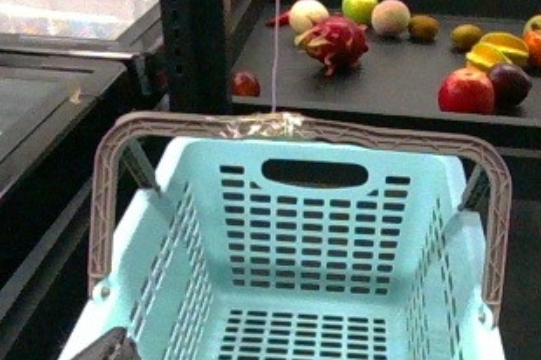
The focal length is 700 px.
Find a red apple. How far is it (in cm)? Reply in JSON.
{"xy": [465, 91], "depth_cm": 119.2}
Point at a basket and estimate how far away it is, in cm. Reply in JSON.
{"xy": [299, 278], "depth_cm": 78.0}
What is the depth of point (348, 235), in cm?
75.2
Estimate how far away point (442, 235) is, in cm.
64.7
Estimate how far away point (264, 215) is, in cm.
74.0
